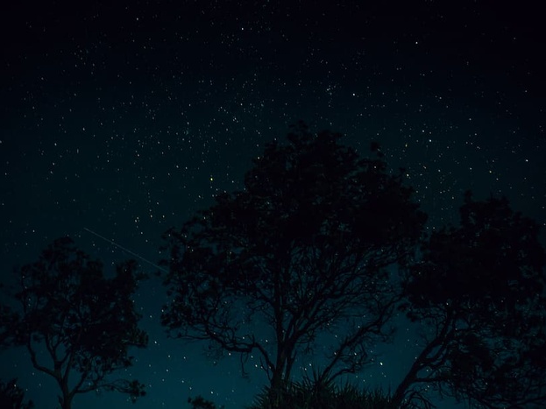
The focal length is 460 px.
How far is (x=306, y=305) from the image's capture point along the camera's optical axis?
14323mm

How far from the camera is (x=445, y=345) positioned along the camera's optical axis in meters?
14.6

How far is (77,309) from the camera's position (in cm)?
2384

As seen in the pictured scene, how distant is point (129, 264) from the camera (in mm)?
25141

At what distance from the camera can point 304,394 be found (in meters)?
9.31

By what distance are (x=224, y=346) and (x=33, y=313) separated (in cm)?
1322

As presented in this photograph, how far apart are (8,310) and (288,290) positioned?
16.9 meters

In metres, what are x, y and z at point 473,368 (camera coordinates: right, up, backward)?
(5.89, -4.82, -13.53)

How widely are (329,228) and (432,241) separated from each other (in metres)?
3.37

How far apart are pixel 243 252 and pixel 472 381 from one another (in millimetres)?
7931

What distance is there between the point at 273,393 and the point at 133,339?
17549mm

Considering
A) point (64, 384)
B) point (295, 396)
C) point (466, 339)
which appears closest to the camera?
point (295, 396)

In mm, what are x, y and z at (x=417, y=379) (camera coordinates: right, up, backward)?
(4483, -5441, -14257)

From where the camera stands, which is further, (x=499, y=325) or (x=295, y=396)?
(x=499, y=325)

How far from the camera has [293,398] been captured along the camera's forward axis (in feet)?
30.4

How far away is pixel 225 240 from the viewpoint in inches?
573

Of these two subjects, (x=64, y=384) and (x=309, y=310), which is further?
(x=64, y=384)

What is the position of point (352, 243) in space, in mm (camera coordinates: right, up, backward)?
(2469, -1226, -14198)

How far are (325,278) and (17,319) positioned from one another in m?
17.6

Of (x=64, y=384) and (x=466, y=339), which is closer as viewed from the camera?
(x=466, y=339)

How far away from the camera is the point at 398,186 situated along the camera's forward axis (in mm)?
13405

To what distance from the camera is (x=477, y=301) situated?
1422 cm

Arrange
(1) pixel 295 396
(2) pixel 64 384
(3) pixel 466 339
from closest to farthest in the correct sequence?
1. (1) pixel 295 396
2. (3) pixel 466 339
3. (2) pixel 64 384
